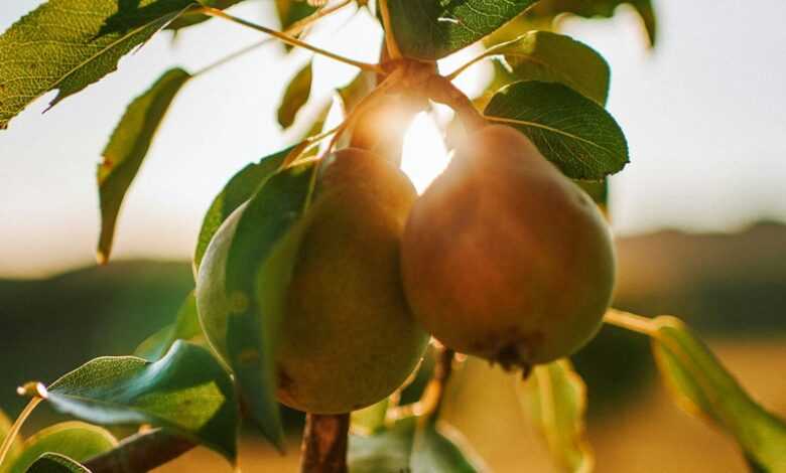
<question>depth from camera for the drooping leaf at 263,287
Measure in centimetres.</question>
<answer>I'd estimate 34.3 centimetres.</answer>
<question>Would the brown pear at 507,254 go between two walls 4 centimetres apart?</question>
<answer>no</answer>
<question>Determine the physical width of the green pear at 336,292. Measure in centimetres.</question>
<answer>Best guess: 6.4 centimetres.</answer>
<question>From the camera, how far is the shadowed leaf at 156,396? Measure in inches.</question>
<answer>Maybe 14.9 inches.</answer>
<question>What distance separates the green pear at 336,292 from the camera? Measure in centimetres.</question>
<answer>The green pear at 336,292 sits about 38.4 centimetres away.</answer>
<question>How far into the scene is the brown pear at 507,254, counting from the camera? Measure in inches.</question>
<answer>That's 14.1 inches.</answer>
